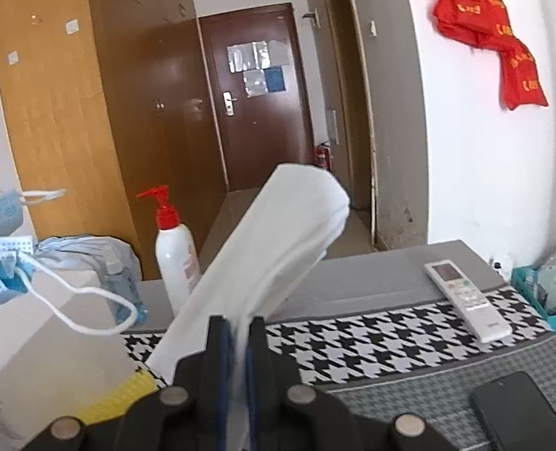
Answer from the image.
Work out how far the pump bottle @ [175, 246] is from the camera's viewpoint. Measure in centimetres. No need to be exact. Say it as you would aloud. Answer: Forty-two centimetres.
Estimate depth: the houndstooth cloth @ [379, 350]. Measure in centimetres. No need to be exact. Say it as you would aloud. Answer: Thirty-eight centimetres.
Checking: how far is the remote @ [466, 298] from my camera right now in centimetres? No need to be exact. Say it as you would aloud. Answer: Forty-one centimetres.
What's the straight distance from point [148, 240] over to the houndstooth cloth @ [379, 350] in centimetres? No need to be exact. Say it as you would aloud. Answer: One hundred forty-seven centimetres.
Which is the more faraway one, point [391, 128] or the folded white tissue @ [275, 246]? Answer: Point [391, 128].
